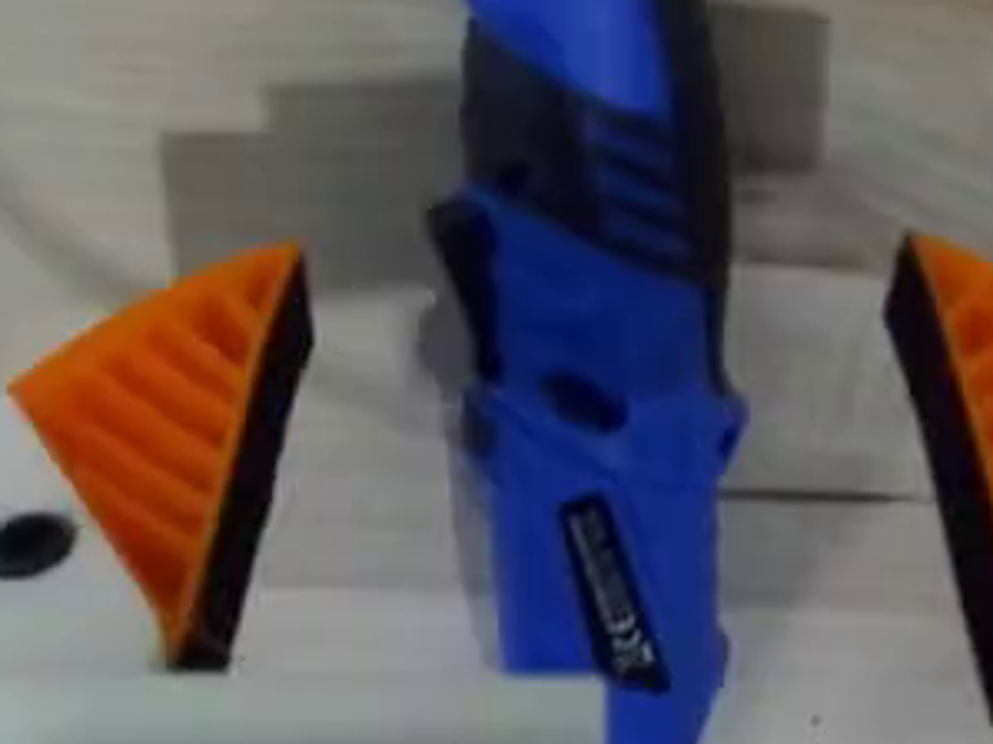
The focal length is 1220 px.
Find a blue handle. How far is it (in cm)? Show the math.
Location: (582, 220)
Endpoints: (478, 359), (720, 342)
Span in the image = sqrt((720 - 478)**2 + (359 - 342)**2) = 243 px
Actual span ~ 4.5 cm
Depth = focal length * actual span / span in the image = 1220 * 4.5 / 243 = 22.6 cm
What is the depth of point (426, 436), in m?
0.267
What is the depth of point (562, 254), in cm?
21.3
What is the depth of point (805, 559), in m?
0.297
